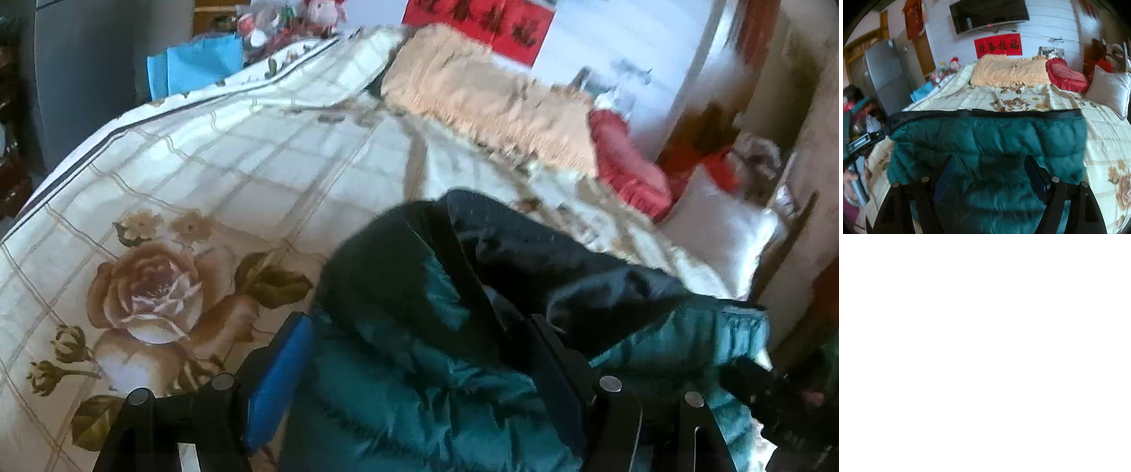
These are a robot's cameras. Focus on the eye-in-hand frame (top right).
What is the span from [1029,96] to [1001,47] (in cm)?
77.4

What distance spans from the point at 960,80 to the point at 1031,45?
75.9cm

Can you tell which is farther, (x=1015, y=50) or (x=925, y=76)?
(x=925, y=76)

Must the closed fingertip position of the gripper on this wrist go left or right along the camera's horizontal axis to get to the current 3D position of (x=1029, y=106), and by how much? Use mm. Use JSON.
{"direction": "right", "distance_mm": 172}

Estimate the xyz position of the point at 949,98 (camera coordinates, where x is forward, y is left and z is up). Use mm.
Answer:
(685, 254, 195)

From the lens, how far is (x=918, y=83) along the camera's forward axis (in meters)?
1.541

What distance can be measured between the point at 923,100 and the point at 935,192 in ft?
2.729

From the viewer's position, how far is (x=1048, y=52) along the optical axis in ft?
2.439

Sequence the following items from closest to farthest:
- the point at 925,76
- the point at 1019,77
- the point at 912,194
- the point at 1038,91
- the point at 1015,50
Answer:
the point at 912,194 → the point at 1038,91 → the point at 1019,77 → the point at 1015,50 → the point at 925,76

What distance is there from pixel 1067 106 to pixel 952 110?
1.785 ft

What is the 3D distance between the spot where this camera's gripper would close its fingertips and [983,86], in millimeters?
774

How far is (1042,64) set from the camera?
0.736 meters

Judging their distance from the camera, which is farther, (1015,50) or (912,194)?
(1015,50)

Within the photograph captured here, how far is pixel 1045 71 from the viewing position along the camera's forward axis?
695 mm

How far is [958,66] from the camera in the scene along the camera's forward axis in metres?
1.086

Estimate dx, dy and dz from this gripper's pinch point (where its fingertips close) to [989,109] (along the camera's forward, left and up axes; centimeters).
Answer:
(34.8, -0.4, 11.8)

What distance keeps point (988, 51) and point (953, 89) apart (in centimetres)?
57.8

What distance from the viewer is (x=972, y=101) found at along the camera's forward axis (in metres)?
0.563

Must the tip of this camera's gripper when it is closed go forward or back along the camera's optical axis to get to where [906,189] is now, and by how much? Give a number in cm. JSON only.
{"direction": "back", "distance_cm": 7.3}

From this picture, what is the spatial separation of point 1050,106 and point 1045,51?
78.2 centimetres

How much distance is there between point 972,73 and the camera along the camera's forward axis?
3.066ft

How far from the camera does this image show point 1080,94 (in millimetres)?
541

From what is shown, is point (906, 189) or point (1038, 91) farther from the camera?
point (1038, 91)

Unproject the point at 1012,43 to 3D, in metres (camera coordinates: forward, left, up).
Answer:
(0.840, -0.241, 0.822)

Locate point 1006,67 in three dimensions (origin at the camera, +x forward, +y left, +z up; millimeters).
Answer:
(801, -148, 489)

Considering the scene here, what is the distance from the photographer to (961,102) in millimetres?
587

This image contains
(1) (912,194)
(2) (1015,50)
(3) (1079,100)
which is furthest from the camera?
(2) (1015,50)
